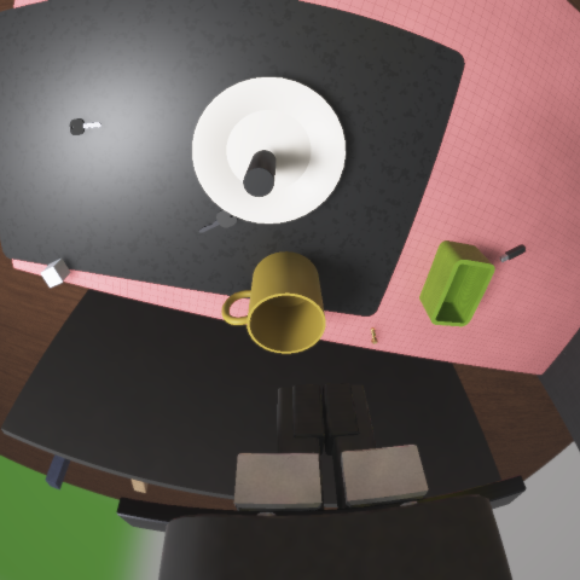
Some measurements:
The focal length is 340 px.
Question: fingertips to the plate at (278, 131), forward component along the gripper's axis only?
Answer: about 12.1 inches

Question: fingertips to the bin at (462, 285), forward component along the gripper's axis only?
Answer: about 12.1 inches

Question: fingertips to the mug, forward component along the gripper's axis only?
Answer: about 11.6 inches

